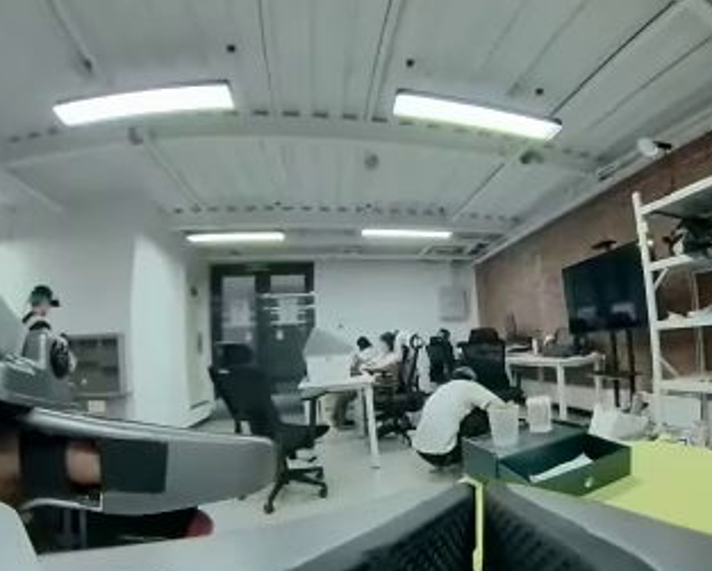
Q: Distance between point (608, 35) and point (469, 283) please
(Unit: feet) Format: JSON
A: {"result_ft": 16.2}
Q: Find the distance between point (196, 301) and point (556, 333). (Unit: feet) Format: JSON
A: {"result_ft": 18.6}
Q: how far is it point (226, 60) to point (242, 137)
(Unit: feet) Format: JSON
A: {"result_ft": 2.4}
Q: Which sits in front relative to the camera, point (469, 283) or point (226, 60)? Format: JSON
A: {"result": "point (226, 60)"}
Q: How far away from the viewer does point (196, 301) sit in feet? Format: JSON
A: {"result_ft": 20.0}
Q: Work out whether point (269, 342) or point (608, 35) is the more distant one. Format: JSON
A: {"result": "point (269, 342)"}
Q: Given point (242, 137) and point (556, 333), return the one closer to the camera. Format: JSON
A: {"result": "point (242, 137)"}
